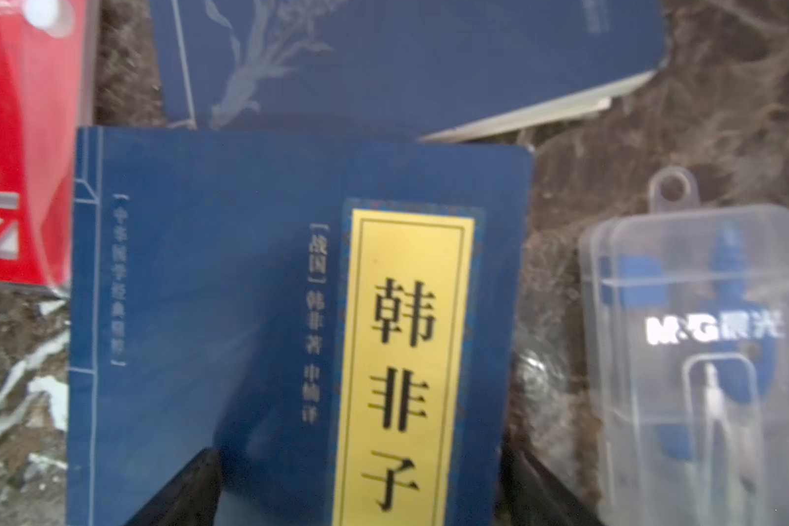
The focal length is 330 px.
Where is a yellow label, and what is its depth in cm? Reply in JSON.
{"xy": [409, 252], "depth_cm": 8.0}
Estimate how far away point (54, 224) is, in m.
0.11
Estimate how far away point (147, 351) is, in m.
0.10
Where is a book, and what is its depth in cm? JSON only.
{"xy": [285, 340], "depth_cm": 8.7}
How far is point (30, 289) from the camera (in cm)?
11.9
